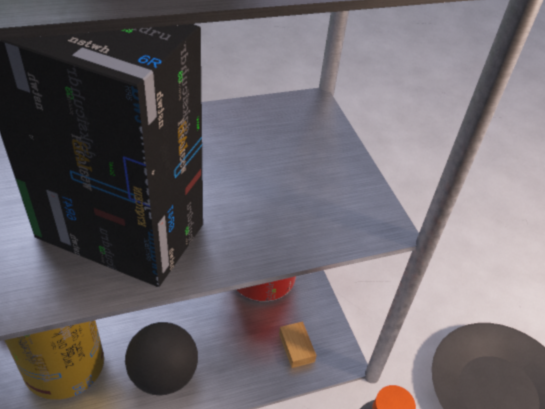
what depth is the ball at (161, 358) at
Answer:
522 millimetres
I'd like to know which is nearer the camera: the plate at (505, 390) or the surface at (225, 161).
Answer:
the surface at (225, 161)
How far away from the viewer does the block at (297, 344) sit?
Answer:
598 millimetres
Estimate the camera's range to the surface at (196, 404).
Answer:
560 millimetres
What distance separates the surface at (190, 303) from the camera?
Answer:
638 millimetres
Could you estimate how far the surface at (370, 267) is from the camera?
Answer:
698 millimetres
